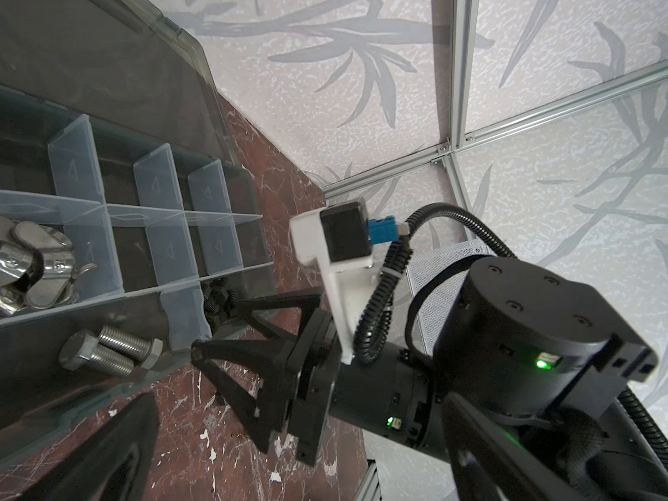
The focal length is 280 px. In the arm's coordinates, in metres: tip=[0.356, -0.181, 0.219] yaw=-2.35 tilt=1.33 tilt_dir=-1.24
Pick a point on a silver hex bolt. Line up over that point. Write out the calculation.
Silver hex bolt: pixel (82, 352)
Going straight down, the gripper lands at: (39, 430)
Offset right in the picture ≈ 0.012 m
Offset up in the picture ≈ 0.045 m
Picture right, in the arm's axes = (cos(yaw), sin(yaw)) = (cos(-2.35), sin(-2.35)) = (-0.703, -0.711)
Picture up, in the arm's axes = (-sin(yaw), cos(yaw)) = (0.711, -0.703)
Move = offset right × picture right + offset up × picture up = 0.012 × (-0.703, -0.711) + 0.045 × (0.711, -0.703) = (0.024, -0.040) m
New position = tip + move = (0.356, -0.181) + (0.024, -0.040) = (0.380, -0.221) m
Distance to move = √(0.024² + (-0.040)²) = 0.047 m
Lined up to begin with (within 0.02 m)? 0.047 ≥ 0.02, so no
